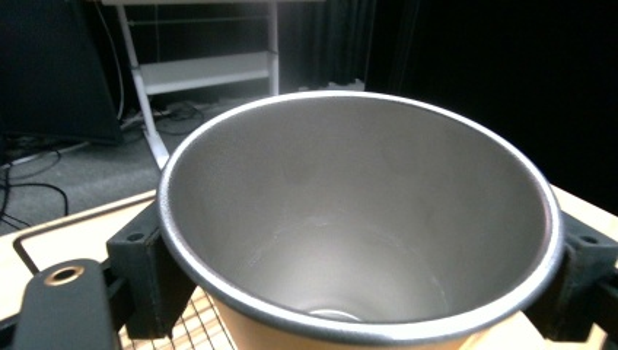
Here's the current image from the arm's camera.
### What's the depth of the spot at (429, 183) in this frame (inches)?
That's 3.7 inches.

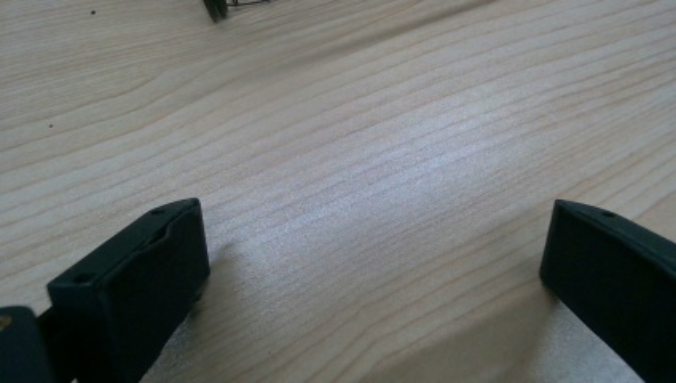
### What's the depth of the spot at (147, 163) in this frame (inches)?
That's 4.5 inches.

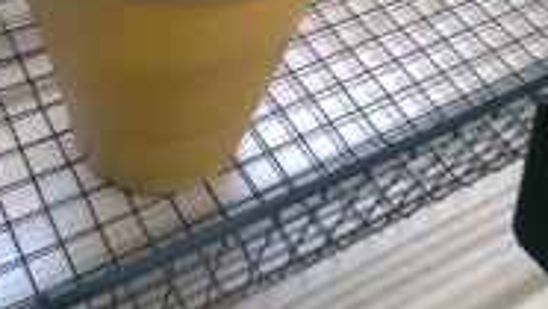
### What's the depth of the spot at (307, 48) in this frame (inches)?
That's 10.1 inches.

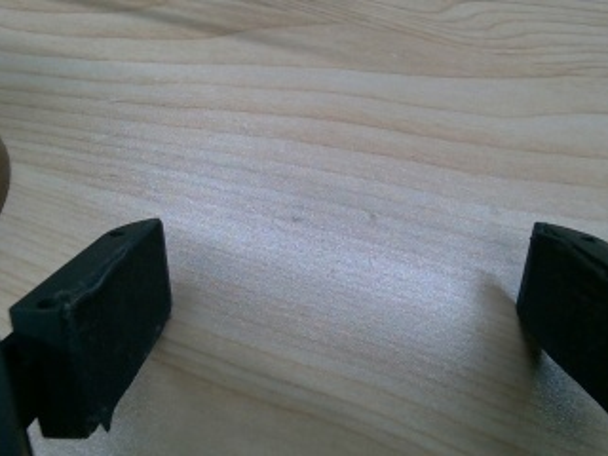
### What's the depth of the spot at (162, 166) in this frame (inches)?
That's 4.6 inches.

